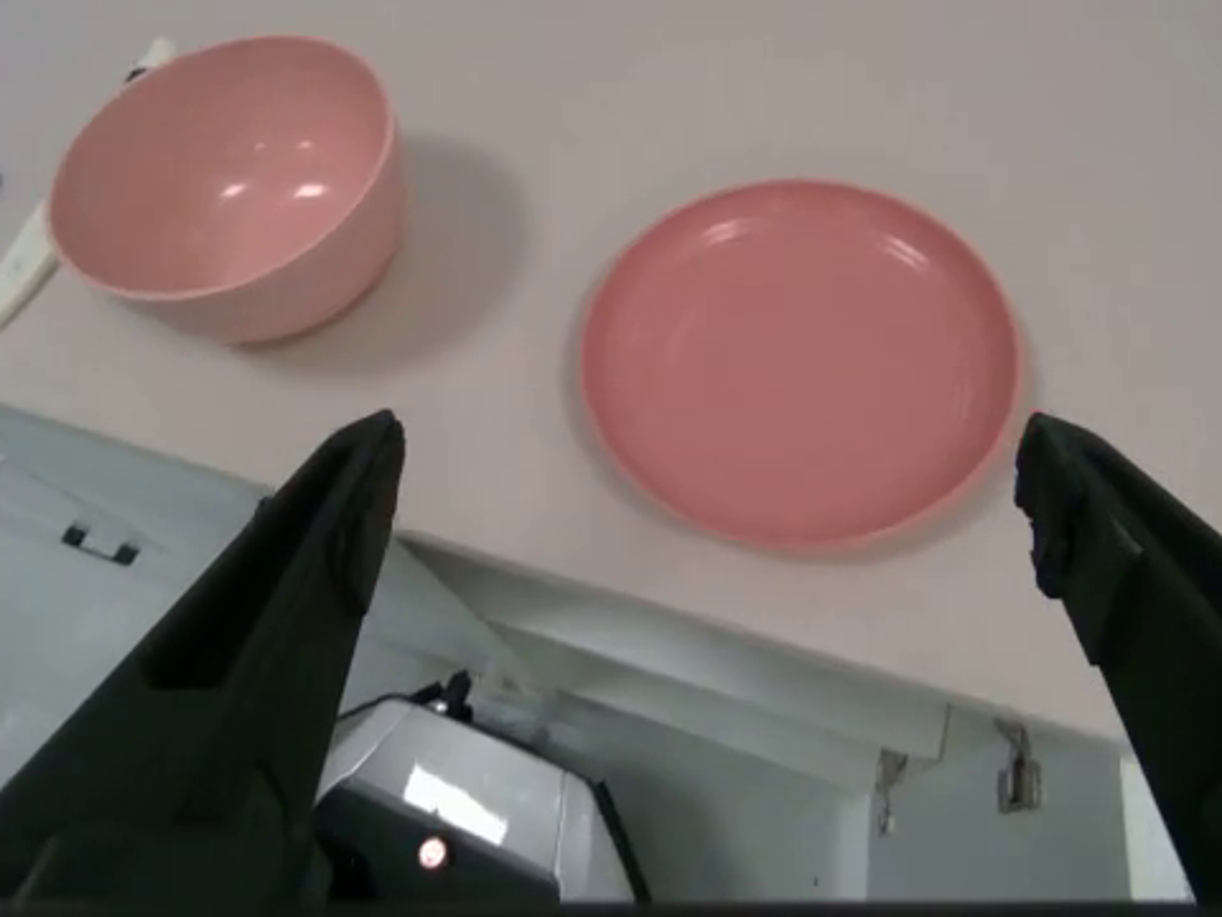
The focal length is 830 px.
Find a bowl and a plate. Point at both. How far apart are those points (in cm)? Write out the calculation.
Bowl: at (222, 207), depth: about 39.2 cm
Plate: at (805, 360), depth: about 34.6 cm
Difference in the image plane: about 28.0 cm
Depth difference = 39.2 - 34.6 = 4.6 cm
Total distance = sqrt(difference in the image plane^2 + depth difference^2) = sqrt(28.0^2 + 4.6^2) = 28.4 cm
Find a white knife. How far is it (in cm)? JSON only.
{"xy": [26, 266], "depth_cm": 41.0}
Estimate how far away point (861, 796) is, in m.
0.950
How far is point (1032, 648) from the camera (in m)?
0.286
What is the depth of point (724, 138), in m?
0.399
